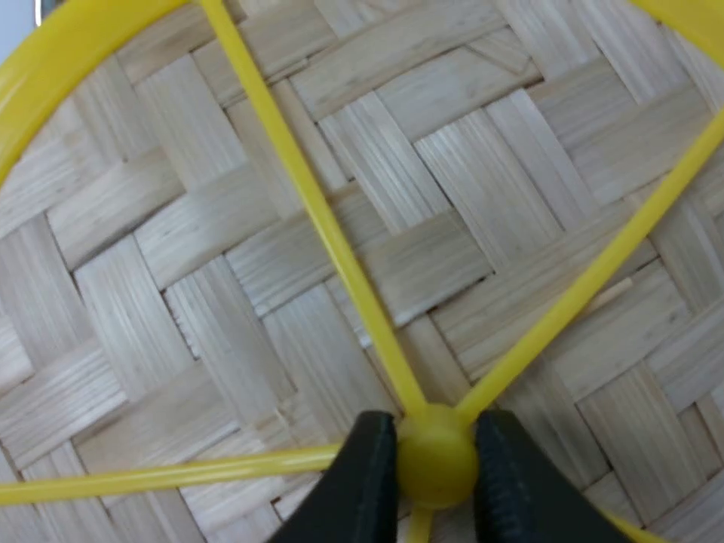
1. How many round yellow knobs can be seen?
Just one
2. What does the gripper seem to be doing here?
Grasping a yellow knob, perhaps to lift or place what it's attached to
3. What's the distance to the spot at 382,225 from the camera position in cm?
12.5 cm
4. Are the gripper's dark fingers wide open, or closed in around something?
Closed in around something
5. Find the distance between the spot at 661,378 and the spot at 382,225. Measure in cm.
5.7 cm
